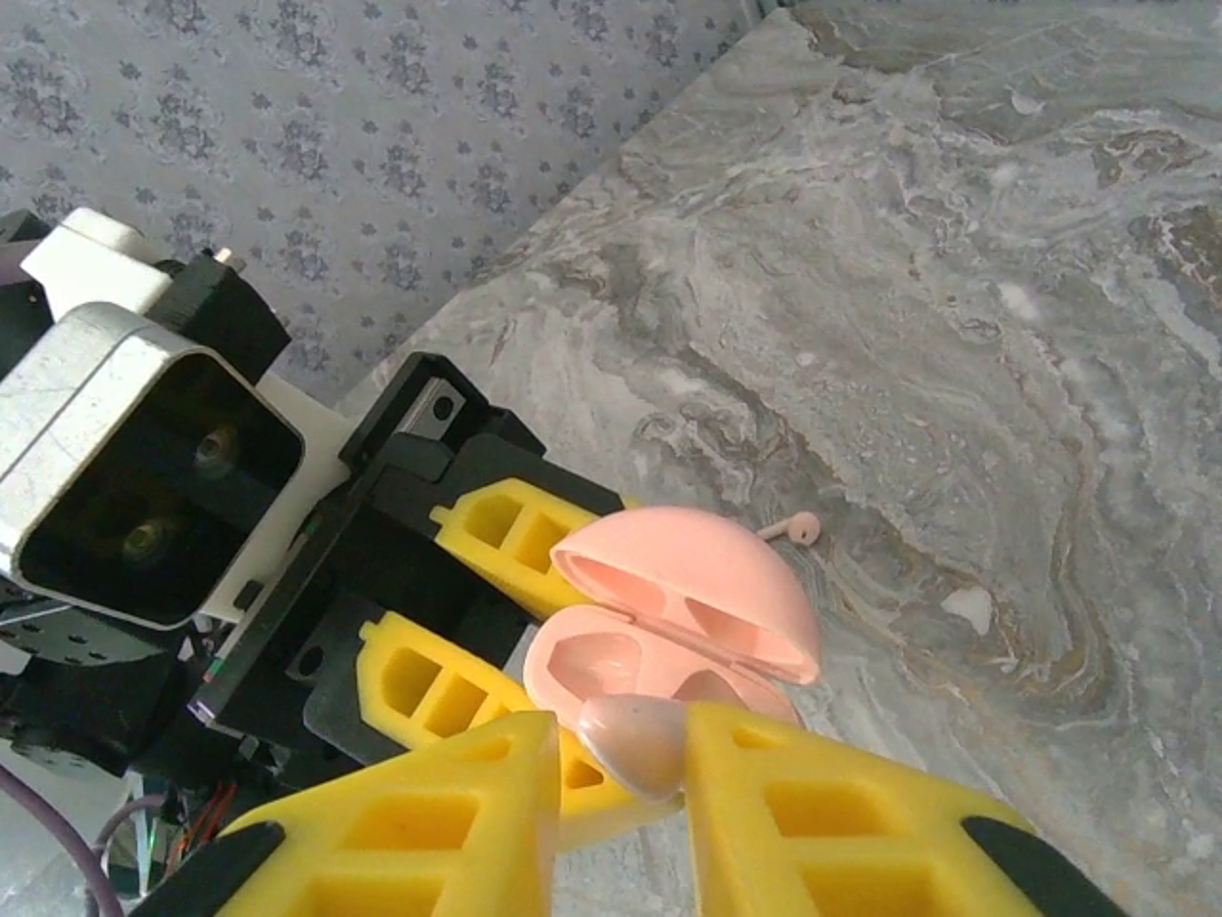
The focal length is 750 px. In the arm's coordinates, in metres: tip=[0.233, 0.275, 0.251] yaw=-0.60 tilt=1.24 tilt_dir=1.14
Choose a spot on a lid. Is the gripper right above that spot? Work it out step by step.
Lid: pixel (694, 577)
Where the gripper would land: (622, 741)
Gap right in the picture ≈ 0.009 m
Gap up in the picture ≈ 0.026 m
Picture right, in the arm's axes = (cos(yaw), sin(yaw)) = (cos(-0.60), sin(-0.60)) = (0.825, -0.565)
Picture up, in the arm's axes = (-sin(yaw), cos(yaw)) = (0.565, 0.825)
Move = gap right · picture right + gap up · picture up = 0.009 · (0.825, -0.565) + 0.026 · (0.565, 0.825) = (0.022, 0.016) m
Target = tip + move = (0.233, 0.275) + (0.022, 0.016) = (0.255, 0.291) m
Length of the move = √(0.022² + 0.016²) = 0.027 m
Lined up (within 0.02 m)? 0.027 ≥ 0.02, so no
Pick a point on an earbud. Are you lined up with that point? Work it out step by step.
Earbud: pixel (804, 526)
Where the gripper would land: (622, 741)
Gap right in the picture ≈ -0.003 m
Gap up in the picture ≈ 0.191 m
Picture right, in the arm's axes = (cos(yaw), sin(yaw)) = (cos(-0.60), sin(-0.60)) = (0.825, -0.565)
Picture up, in the arm's axes = (-sin(yaw), cos(yaw)) = (0.565, 0.825)
Move = gap right · picture right + gap up · picture up = -0.003 · (0.825, -0.565) + 0.191 · (0.565, 0.825) = (0.105, 0.159) m
Target = tip + move = (0.233, 0.275) + (0.105, 0.159) = (0.338, 0.434) m
Length of the move = √(0.105² + 0.159²) = 0.191 m
Lined up (within 0.02 m)? 0.191 ≥ 0.02, so no
